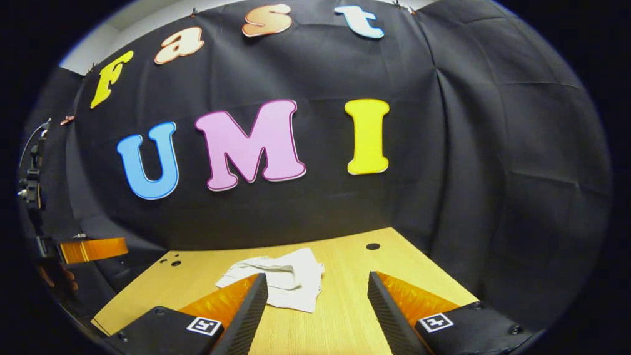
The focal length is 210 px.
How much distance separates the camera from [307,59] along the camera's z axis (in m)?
0.610

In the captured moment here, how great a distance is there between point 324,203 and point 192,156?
0.529m

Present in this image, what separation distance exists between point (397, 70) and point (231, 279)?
1.086 metres

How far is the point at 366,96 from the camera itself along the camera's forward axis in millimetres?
677

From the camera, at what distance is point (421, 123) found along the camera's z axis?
0.735m

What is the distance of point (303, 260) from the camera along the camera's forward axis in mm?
625

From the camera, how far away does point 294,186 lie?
71.2 centimetres

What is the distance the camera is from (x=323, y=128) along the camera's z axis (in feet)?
2.230

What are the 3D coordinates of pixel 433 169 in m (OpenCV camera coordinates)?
(0.502, -0.043, 0.749)

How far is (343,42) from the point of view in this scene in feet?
2.006

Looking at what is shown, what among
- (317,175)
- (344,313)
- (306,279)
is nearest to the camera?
(344,313)

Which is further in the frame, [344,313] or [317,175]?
[317,175]

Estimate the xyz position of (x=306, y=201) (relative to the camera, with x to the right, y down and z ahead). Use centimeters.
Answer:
(-3.5, 10.3, 73.5)

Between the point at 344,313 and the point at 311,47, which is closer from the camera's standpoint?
the point at 344,313

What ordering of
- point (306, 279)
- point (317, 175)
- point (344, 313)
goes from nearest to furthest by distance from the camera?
point (344, 313) < point (306, 279) < point (317, 175)

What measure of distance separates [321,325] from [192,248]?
687 mm

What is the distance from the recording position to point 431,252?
0.763 meters

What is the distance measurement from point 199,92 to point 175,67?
0.641 ft

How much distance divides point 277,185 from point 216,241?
39.1cm

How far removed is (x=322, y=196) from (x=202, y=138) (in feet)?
1.649

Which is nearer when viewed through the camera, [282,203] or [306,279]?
[306,279]

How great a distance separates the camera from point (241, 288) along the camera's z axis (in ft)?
0.378

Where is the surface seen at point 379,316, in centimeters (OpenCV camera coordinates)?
(4.4, 10.4, 9.7)
